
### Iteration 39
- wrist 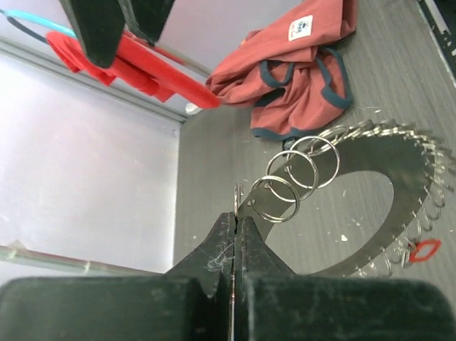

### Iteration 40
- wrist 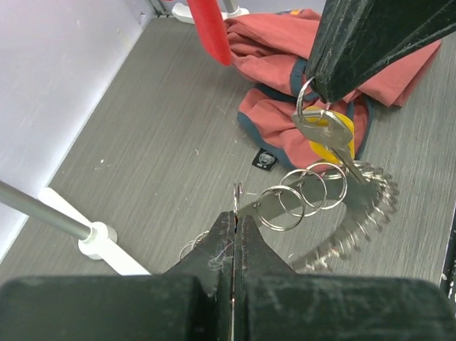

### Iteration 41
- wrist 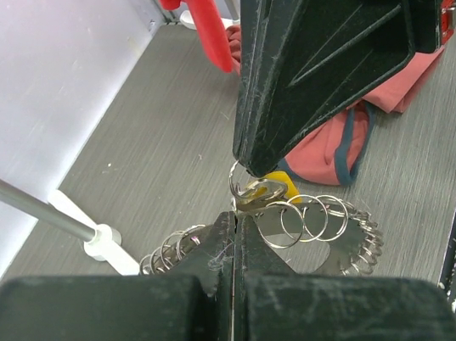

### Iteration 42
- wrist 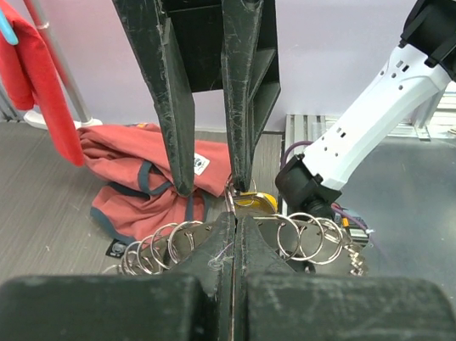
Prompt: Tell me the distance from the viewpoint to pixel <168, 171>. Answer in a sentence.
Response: It's about 59.7 centimeters away.

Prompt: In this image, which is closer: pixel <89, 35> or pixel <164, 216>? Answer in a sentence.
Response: That would be pixel <164, 216>.

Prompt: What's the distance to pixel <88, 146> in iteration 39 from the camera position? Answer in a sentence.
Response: That's 87.8 centimeters.

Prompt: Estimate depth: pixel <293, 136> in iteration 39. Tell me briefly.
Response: Close to 58.7 centimeters.

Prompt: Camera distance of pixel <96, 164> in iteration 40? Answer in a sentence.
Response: It's about 66.5 centimeters away.

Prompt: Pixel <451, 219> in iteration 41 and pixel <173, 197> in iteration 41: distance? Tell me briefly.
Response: approx 41.1 centimeters

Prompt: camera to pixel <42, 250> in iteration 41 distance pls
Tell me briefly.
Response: Around 64.2 centimeters.

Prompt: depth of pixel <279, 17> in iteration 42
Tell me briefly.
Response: Close to 62.8 centimeters.

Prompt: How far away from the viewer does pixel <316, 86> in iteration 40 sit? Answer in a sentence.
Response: I'd estimate 12.1 centimeters.

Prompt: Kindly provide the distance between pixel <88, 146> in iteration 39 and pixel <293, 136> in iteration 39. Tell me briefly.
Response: Looks like 56.0 centimeters.

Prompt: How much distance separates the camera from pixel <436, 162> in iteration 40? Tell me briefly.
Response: 43.1 centimeters.

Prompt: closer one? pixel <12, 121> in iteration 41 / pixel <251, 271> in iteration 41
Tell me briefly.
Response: pixel <251, 271> in iteration 41

